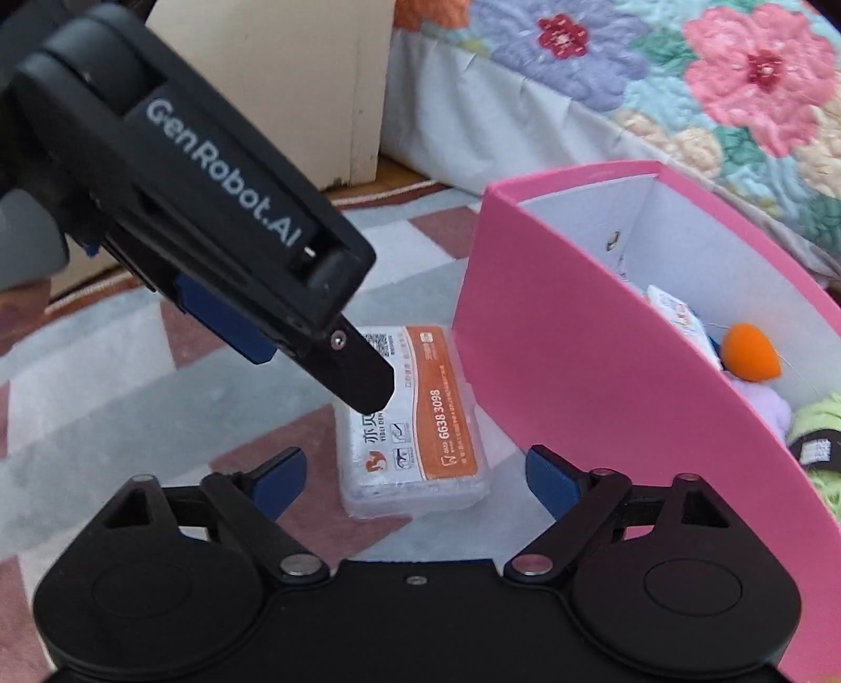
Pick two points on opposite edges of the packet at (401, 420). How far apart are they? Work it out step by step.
True size ≈ 6.0 cm
Edge pixels: (335, 425), (474, 415)
Size in pixels = √((474 - 335)² + (425 - 415)²) = 139 px
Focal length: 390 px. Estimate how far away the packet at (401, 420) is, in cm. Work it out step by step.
Depth = focal length · true size / size in pixels = 390 · 6.0 / 139 = 16.8 cm
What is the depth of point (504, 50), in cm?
26.4
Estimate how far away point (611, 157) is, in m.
0.284
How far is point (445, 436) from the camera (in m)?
0.158
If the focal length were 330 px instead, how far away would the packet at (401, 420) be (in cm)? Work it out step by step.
Depth = focal length · true size / size in pixels = 330 · 6.0 / 139 = 14.2 cm
